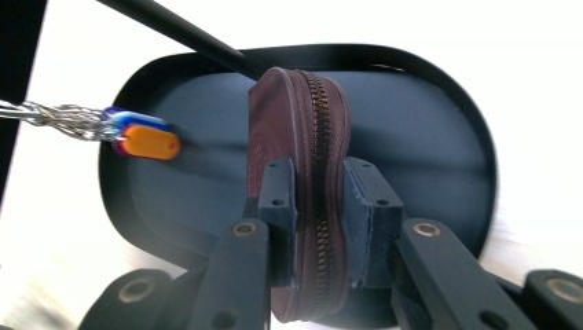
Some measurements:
Width of the orange key tag @ [149, 142] please. Give it in metres. Format: JSON Answer: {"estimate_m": 0.022}
Whats the length of the orange key tag @ [149, 142]
Give it in metres. Format: JSON Answer: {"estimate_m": 0.045}
What is the distance between the camera and the orange key tag @ [149, 142] (metres)? Format: JSON Answer: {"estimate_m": 0.227}
